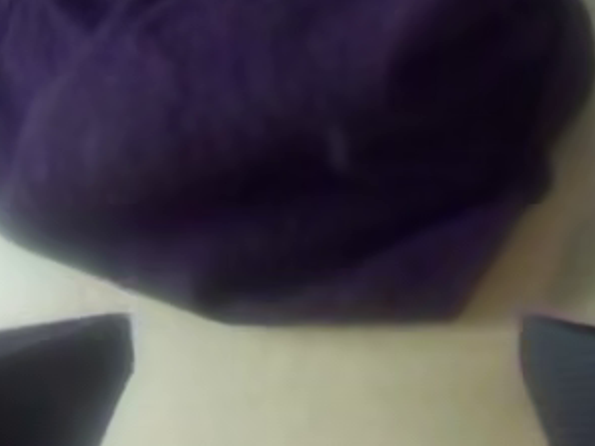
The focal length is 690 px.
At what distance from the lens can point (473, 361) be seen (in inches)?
5.09

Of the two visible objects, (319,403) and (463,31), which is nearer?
(463,31)

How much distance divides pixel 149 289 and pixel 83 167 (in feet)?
0.10

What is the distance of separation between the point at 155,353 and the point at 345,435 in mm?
47

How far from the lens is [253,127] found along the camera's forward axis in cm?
11.2

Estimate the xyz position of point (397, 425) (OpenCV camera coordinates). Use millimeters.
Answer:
(19, 40, 130)

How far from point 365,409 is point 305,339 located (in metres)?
0.02

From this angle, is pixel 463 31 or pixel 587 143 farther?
pixel 587 143

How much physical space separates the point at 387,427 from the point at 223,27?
8.1 centimetres

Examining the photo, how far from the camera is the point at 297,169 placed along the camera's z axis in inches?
4.63

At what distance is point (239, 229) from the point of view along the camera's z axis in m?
0.13

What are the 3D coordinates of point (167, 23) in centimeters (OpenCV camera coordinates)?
(-2.5, -3.7, 12.3)

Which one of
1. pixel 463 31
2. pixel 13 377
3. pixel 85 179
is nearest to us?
pixel 13 377

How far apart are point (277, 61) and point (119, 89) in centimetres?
3.2

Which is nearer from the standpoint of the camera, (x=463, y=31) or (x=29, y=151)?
(x=463, y=31)

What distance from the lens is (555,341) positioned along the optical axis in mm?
97

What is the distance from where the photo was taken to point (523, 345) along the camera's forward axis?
0.396 feet

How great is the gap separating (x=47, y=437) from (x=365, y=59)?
0.07 m

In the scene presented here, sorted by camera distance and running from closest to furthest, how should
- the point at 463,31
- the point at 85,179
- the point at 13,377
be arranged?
the point at 13,377
the point at 463,31
the point at 85,179

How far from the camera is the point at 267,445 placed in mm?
136

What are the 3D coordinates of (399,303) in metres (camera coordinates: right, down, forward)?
(0.020, 0.016, 0.132)

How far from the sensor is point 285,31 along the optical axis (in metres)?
0.11

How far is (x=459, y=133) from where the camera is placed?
11.7cm
